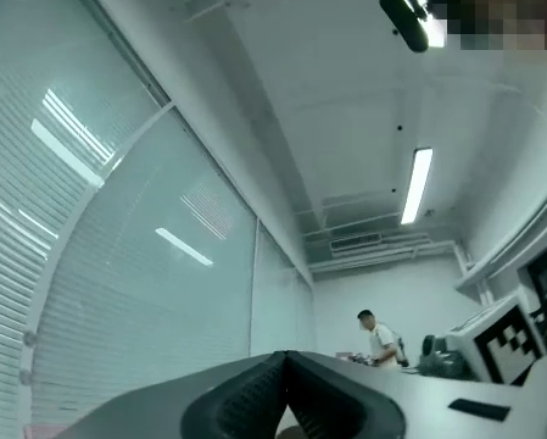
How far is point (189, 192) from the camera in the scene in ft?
3.168

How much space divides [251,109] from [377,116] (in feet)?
4.459

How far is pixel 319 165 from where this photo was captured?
7.817 ft

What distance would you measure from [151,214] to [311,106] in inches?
73.58

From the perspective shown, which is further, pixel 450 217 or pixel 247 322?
pixel 450 217

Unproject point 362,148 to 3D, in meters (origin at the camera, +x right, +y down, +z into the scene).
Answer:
(1.063, -0.907, 2.115)

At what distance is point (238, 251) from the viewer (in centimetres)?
124.3

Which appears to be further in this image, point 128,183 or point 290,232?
point 290,232

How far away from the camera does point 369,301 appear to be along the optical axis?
2604 mm

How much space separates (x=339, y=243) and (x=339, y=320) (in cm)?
128.4

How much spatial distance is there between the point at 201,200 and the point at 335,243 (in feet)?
8.032

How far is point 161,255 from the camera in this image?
2.248ft

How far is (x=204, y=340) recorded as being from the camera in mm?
708

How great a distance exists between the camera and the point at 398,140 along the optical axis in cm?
194.3

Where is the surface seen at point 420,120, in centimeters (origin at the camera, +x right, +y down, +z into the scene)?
(161.4, -120.9, 168.1)

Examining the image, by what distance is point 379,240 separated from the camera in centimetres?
265.8

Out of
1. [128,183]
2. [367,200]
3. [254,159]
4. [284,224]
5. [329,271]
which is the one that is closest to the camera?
[128,183]
